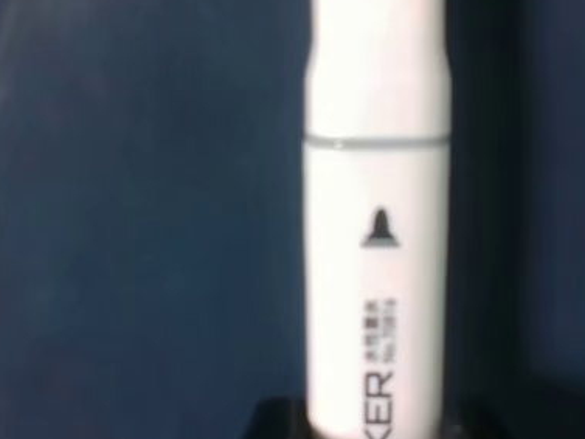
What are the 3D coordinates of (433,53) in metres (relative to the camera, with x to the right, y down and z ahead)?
(0.015, -0.018, 0.099)

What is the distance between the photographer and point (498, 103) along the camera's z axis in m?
0.128

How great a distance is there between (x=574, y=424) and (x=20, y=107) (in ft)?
0.306

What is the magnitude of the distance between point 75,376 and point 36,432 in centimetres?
1.2

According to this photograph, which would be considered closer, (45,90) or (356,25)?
(356,25)

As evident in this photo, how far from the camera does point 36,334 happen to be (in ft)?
0.487

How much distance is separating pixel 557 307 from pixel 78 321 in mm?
72

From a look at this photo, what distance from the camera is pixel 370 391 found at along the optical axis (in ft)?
0.343

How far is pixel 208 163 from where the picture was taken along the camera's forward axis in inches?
5.41

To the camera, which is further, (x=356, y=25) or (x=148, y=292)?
(x=148, y=292)

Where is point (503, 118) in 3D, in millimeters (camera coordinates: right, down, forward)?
(29, -14, 128)

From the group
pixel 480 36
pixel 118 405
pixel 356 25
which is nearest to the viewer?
pixel 356 25

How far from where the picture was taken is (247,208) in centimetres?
13.8

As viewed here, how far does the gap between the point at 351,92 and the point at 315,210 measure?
0.014 m

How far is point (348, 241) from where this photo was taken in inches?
4.01

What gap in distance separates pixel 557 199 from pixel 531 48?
0.021m

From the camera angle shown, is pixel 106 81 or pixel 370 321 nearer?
pixel 370 321

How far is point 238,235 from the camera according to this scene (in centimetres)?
13.9

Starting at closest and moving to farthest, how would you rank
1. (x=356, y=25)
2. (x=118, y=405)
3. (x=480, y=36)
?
(x=356, y=25), (x=480, y=36), (x=118, y=405)

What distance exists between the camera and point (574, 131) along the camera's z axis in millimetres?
128

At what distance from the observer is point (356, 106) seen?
0.325 feet

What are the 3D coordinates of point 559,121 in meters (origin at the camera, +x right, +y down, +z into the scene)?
(0.037, -0.013, 0.128)
